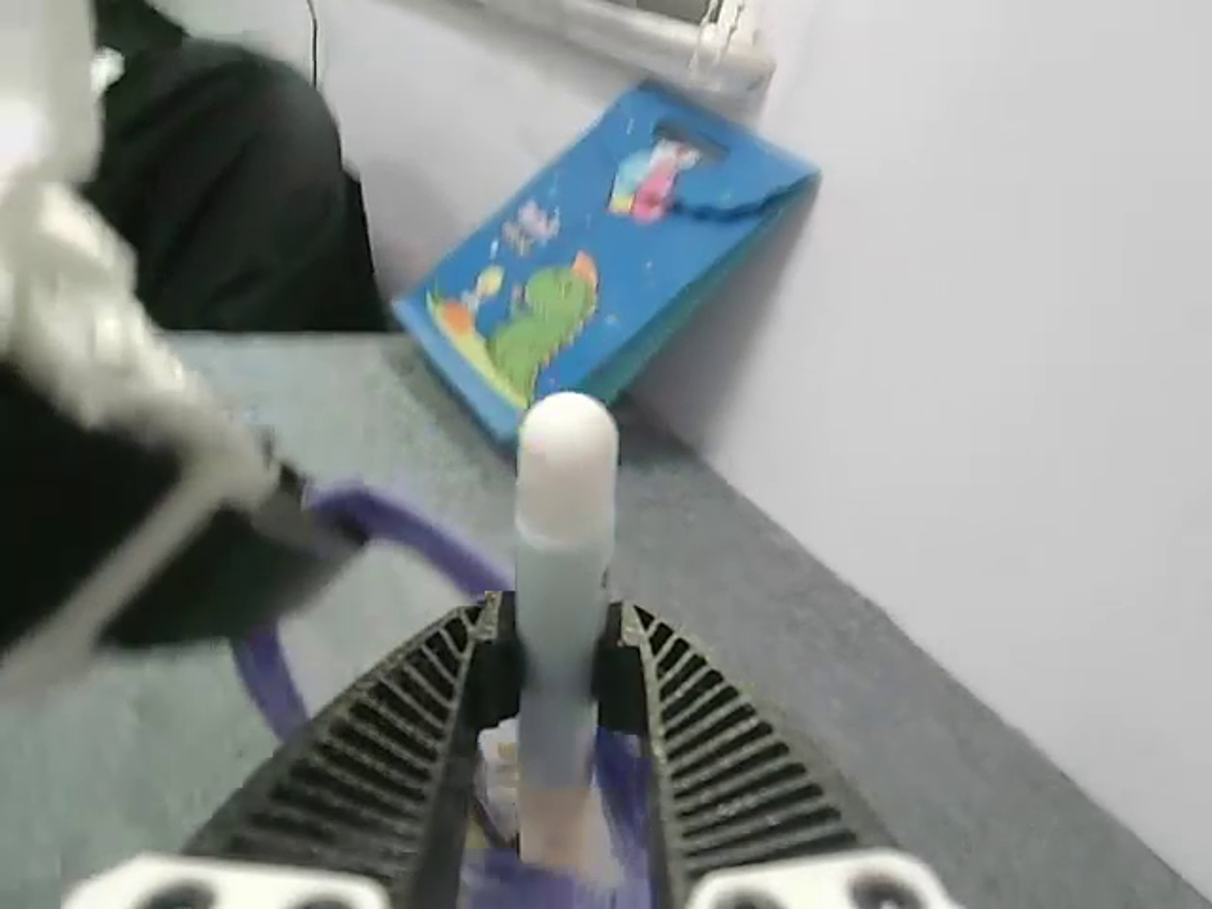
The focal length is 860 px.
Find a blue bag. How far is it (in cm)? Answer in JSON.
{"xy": [606, 264], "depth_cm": 55.5}
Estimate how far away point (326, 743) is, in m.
0.092
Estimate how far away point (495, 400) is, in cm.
55.5
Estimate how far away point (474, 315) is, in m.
0.593
